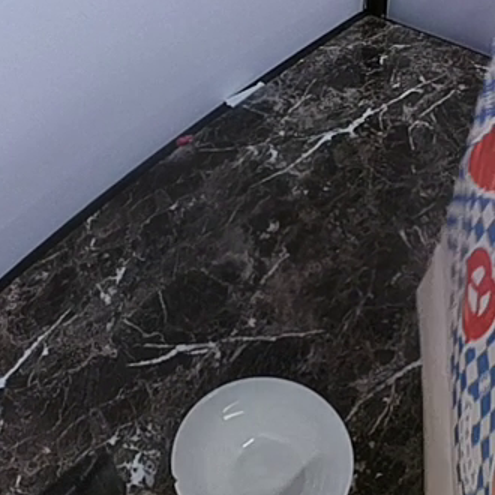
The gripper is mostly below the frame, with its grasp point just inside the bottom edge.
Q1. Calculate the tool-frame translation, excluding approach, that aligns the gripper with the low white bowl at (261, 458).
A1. left 1.6 inches; down 8.4 inches

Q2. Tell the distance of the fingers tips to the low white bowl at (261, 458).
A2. 11.1 inches

